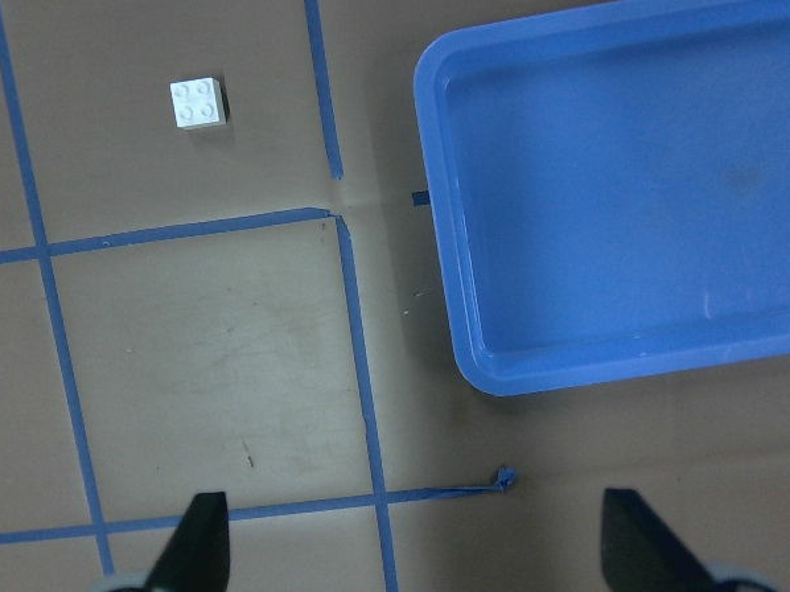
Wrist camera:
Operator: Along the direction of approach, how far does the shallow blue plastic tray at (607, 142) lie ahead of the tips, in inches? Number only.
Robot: 12.2
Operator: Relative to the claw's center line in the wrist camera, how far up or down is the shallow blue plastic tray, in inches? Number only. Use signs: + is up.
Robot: 5.0
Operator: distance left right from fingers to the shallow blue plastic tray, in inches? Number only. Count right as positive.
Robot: 6.5
